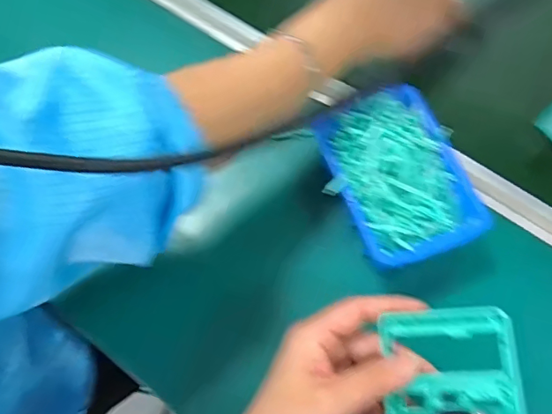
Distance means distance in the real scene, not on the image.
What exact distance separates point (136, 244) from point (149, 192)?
0.04 metres

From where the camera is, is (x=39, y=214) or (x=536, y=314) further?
(x=536, y=314)

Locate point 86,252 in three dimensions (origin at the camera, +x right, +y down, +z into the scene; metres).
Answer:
(-0.108, 0.026, 0.293)

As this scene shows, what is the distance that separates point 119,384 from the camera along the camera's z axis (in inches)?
23.52

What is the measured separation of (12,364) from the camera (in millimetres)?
460

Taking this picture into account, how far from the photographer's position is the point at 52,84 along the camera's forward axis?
0.875 ft

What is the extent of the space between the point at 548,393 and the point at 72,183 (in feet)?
1.54

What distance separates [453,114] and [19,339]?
483 mm

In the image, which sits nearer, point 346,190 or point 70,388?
point 346,190

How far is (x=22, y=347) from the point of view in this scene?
464 mm

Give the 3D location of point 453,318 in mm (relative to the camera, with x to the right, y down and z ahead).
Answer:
(115, 72, 332)

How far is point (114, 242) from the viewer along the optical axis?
30.0cm

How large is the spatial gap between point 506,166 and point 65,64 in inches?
16.90

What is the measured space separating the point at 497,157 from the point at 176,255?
0.34 meters

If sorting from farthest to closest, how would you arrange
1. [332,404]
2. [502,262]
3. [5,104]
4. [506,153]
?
[506,153]
[502,262]
[332,404]
[5,104]

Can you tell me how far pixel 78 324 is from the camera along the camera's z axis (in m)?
0.43

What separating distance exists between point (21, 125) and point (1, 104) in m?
0.01

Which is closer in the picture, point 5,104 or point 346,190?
point 5,104

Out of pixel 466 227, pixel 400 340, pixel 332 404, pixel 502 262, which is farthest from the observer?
pixel 502 262

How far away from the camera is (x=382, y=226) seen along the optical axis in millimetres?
402

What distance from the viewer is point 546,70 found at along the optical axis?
1.757 ft

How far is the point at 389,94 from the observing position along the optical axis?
0.44 metres

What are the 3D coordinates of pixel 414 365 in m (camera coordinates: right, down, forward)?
(0.087, 0.099, 0.322)
